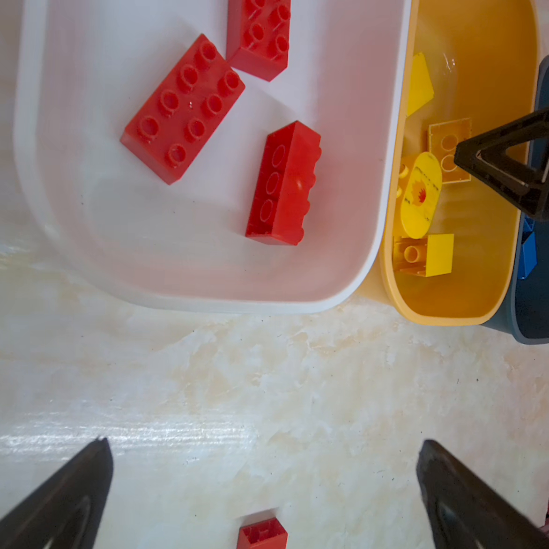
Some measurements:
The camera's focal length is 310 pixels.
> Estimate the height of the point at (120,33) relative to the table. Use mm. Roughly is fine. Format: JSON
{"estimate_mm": 0}
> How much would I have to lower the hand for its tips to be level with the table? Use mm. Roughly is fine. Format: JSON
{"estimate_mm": 107}
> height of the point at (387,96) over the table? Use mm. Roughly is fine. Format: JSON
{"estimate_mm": 62}
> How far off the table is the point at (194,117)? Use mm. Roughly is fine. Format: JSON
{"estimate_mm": 20}
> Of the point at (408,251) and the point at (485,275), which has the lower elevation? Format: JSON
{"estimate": "point at (408,251)"}
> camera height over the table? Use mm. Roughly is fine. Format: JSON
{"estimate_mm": 183}
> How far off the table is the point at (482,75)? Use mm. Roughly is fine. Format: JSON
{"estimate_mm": 30}
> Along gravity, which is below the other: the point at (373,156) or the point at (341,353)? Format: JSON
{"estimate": "point at (341,353)"}
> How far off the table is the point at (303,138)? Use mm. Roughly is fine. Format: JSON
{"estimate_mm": 34}
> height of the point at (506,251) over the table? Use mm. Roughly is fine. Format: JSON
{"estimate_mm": 63}
